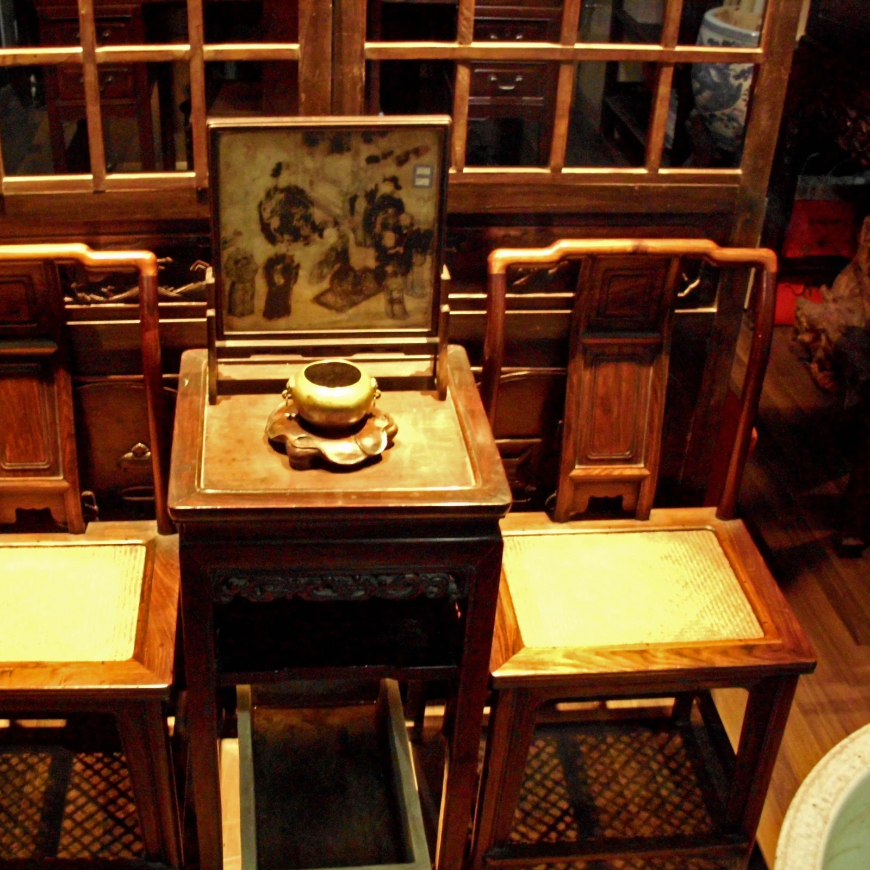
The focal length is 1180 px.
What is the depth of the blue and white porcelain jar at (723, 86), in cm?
261.3
